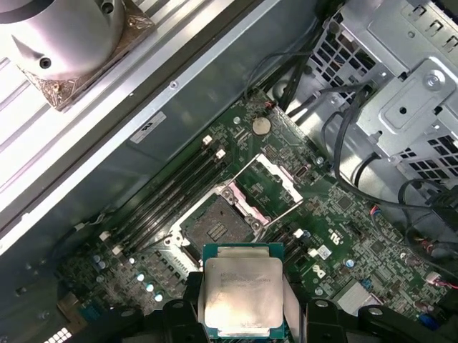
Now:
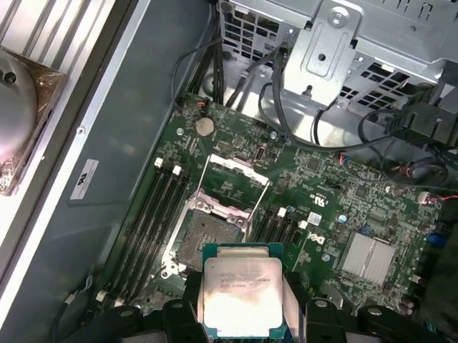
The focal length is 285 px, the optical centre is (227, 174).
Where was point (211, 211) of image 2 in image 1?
[234, 204]
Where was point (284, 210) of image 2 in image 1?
[301, 232]
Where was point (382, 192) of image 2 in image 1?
[396, 256]
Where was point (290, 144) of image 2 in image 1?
[331, 175]
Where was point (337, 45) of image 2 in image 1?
[421, 105]
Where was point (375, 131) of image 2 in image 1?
[414, 197]
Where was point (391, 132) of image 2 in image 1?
[433, 205]
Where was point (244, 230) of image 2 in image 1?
[256, 234]
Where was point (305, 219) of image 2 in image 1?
[316, 249]
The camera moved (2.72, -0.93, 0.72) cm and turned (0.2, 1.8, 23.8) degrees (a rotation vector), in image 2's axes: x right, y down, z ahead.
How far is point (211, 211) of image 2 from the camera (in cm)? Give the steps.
Same point in image 1: (234, 204)
Lens distortion: small
With the camera's turn undone = (234, 204) rotated by (-0.2, -1.8, -23.8) degrees = (237, 201)
Disparity in x = 237 - 211 = 26 px
Pixels from centre = 237 - 227 = 10 px
Depth = (focal length * move right - pixels from centre * move ahead) / disparity = (285 * 2.72 - 10 * 0.72) / 26 = (775.2 - 7.2) / 26 = 768 / 26 = 29.5 cm
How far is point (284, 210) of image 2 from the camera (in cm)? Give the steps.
Same point in image 1: (301, 232)
Lens distortion: small
With the camera's turn undone = (301, 232) rotated by (-0.2, -1.8, -23.8) degrees = (309, 200)
Disparity in x = 309 - 284 = 25 px
Pixels from centre = 309 - 227 = 82 px
Depth = (focal length * move right - pixels from centre * move ahead) / disparity = (285 * 2.72 - 82 * 0.72) / 25 = (775.2 - 59.04) / 25 = 716.16 / 25 = 28.6 cm
